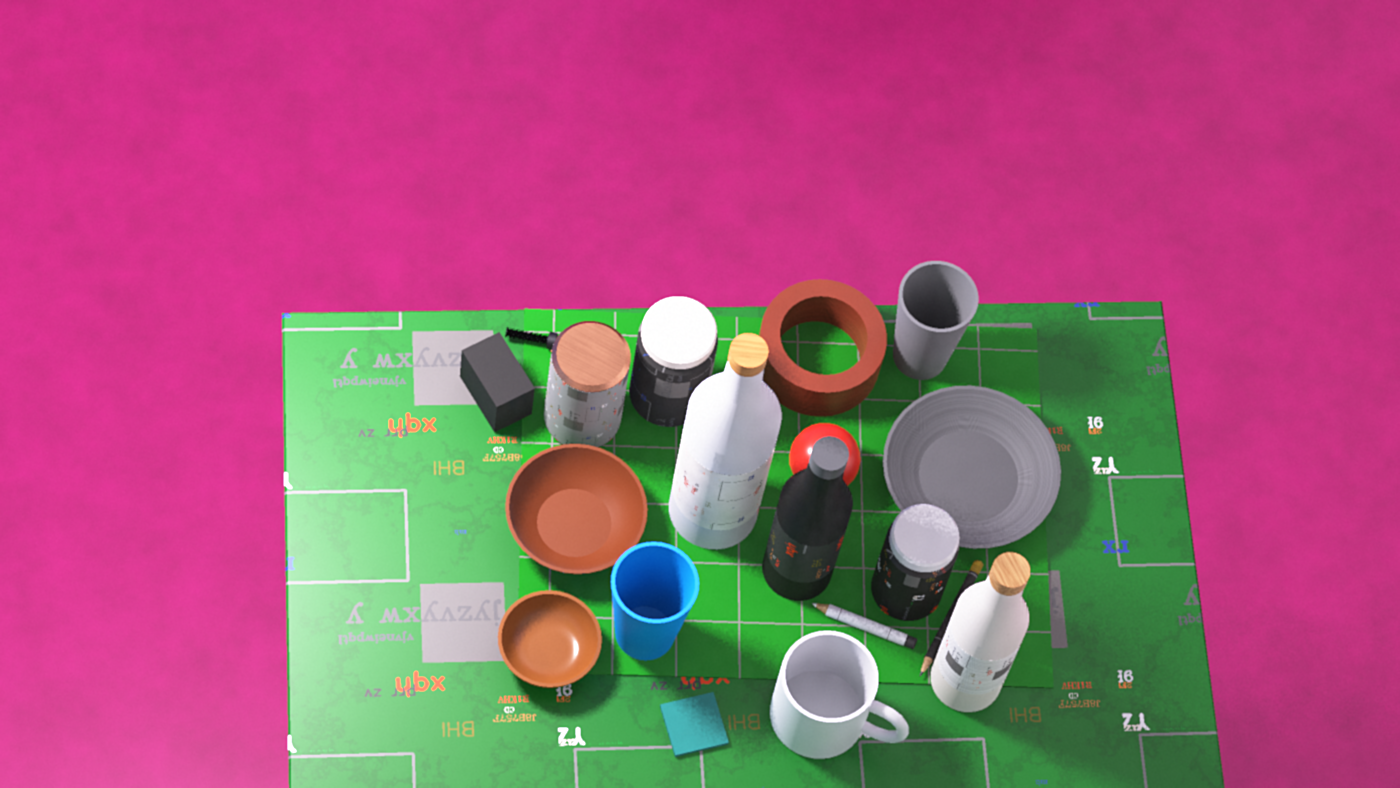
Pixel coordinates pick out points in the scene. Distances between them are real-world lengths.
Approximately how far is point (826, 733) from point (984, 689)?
141mm

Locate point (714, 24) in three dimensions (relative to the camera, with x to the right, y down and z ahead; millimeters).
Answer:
(17, -440, 4458)

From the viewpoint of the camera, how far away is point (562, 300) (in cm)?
427.8

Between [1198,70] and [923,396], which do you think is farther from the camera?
[1198,70]

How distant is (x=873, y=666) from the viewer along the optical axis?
305.1cm

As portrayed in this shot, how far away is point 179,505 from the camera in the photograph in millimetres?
4124

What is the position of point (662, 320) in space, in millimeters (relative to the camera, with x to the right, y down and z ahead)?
(-31, -61, 3125)

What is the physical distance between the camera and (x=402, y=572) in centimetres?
314.3

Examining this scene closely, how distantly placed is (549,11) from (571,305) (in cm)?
39.3

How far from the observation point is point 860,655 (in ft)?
10.067

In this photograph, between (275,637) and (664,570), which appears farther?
(275,637)

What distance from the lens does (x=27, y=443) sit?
4140 mm

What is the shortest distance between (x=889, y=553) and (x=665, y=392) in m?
0.240

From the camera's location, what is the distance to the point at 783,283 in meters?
4.313

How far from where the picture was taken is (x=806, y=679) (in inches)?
123.12

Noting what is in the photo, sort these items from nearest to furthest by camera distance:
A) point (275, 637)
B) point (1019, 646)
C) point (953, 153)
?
point (1019, 646) → point (275, 637) → point (953, 153)

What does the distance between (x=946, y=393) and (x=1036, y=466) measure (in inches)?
3.93
